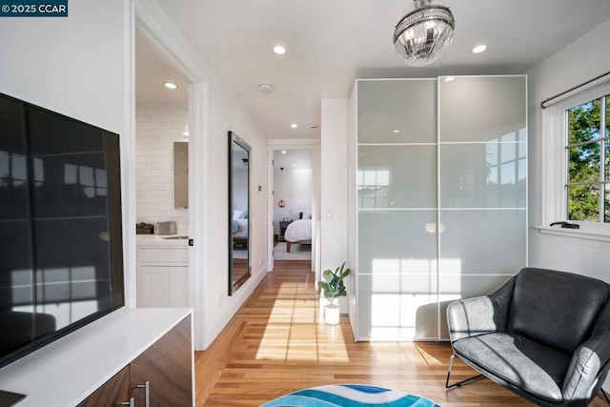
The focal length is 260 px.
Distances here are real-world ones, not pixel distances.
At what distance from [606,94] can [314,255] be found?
403 cm

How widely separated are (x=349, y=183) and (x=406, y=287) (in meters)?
1.24

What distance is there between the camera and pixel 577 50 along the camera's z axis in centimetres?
200

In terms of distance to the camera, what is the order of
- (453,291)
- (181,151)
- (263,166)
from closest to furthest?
1. (453,291)
2. (181,151)
3. (263,166)

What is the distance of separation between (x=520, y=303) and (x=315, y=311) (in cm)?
203

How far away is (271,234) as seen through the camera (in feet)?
16.9

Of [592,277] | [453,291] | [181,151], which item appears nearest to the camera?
[592,277]

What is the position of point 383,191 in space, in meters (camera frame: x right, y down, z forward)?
(0.74, -0.12, 2.45)

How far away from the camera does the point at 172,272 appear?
251 cm

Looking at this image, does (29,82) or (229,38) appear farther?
(229,38)

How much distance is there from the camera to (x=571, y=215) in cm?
219

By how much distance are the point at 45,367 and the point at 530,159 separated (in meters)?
3.47

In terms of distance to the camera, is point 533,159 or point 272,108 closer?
point 533,159

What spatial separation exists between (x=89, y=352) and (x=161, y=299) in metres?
1.76

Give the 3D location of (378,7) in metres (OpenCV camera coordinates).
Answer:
(0.47, -1.25, 1.65)

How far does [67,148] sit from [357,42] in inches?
77.7

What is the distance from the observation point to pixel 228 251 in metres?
2.92

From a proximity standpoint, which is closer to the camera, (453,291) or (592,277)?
(592,277)

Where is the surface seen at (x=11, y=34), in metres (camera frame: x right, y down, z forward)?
(-1.01, -0.58, 0.89)

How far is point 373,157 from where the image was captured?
246 cm

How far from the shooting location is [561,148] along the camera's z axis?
7.38 feet

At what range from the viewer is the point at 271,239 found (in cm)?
520

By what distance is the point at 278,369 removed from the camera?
207 cm
